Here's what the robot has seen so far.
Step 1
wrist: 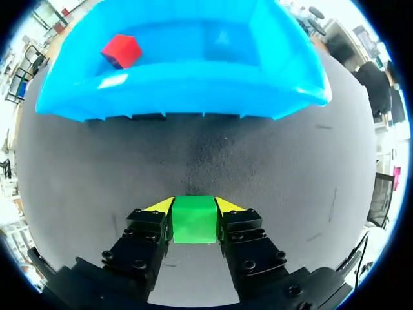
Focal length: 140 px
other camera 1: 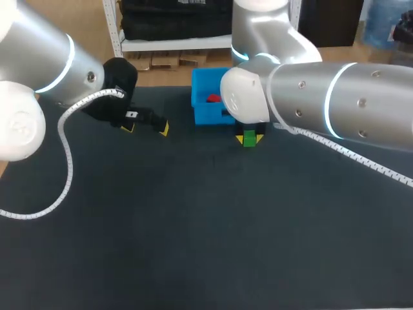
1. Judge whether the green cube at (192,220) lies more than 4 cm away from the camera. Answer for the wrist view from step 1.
yep
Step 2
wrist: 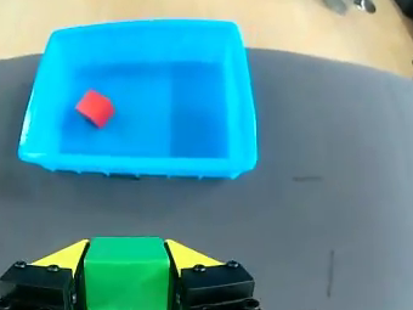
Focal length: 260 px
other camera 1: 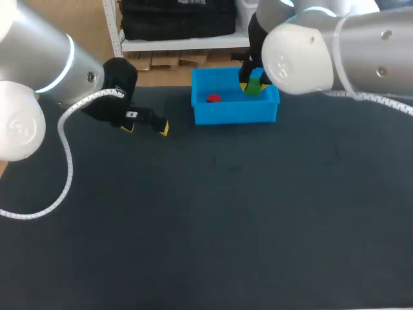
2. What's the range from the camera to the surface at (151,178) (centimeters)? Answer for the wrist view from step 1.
Its depth is about 11.9 cm.
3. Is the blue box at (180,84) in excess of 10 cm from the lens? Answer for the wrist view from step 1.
nope
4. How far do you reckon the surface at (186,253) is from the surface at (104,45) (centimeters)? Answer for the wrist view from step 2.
That's roughly 27.0 cm.
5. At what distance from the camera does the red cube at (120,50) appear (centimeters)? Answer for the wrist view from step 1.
It's roughly 9.1 cm from the lens.
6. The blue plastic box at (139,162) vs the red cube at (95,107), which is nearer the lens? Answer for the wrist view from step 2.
Going with the blue plastic box.
